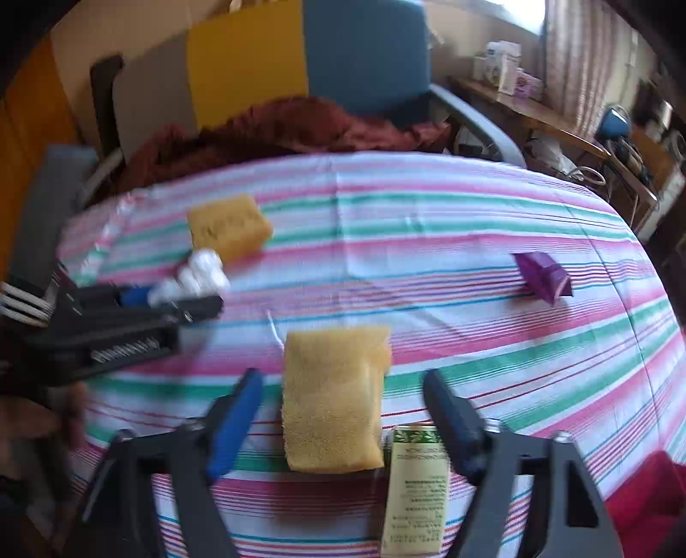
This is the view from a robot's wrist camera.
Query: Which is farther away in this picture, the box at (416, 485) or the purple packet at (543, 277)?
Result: purple packet
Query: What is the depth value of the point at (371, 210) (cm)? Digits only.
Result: 24.4
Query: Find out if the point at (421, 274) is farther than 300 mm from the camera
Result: no
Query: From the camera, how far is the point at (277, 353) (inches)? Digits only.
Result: 6.8
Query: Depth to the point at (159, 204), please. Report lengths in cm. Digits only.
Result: 28.2
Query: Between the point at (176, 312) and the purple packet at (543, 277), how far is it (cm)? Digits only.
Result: 25.8
